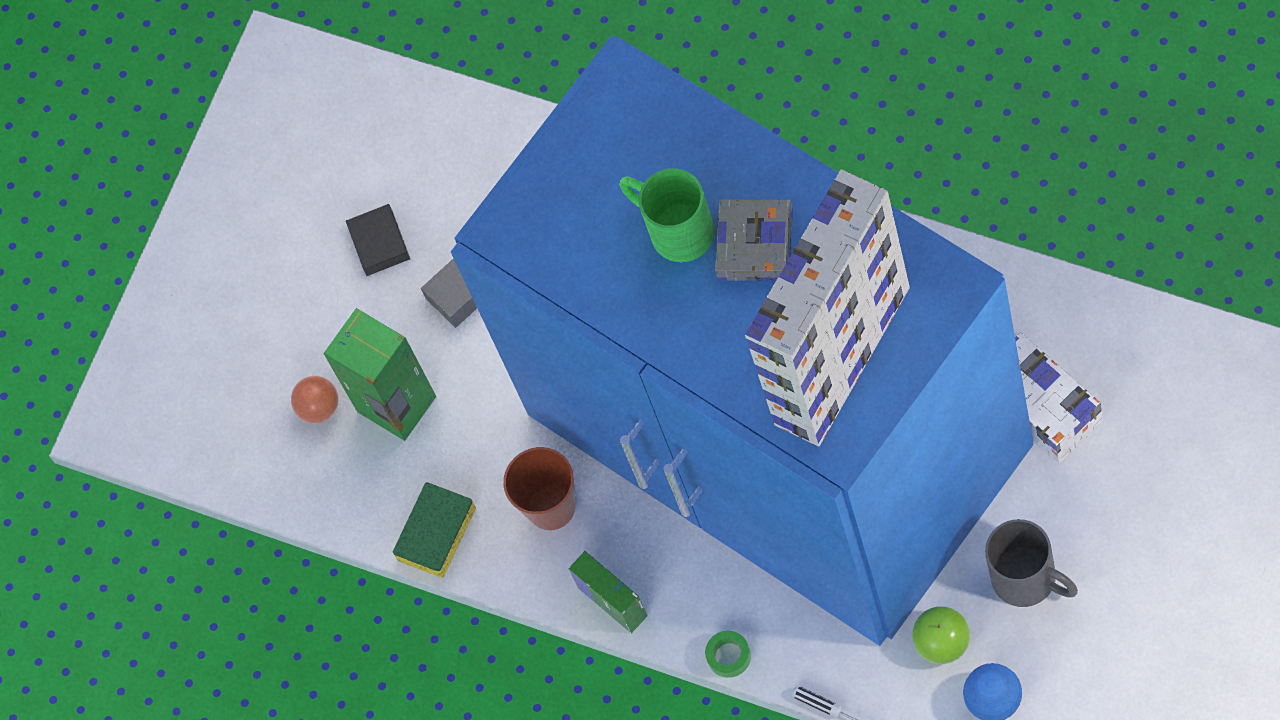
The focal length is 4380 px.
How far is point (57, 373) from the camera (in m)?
5.996
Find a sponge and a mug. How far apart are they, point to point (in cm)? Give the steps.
Sponge: at (434, 530), depth ~ 512.4 cm
Mug: at (1024, 564), depth ~ 503.3 cm
Offset across the image ~ 68.2 cm
Depth offset = 512.4 - 503.3 = 9.1 cm
Total distance = sqrt(offset across the image**2 + depth offset**2) = sqrt(68.2**2 + 9.1**2) = 68.8 cm
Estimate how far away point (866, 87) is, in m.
5.978
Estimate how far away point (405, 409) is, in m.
5.153
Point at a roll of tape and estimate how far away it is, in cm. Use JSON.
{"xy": [733, 667], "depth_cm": 502.2}
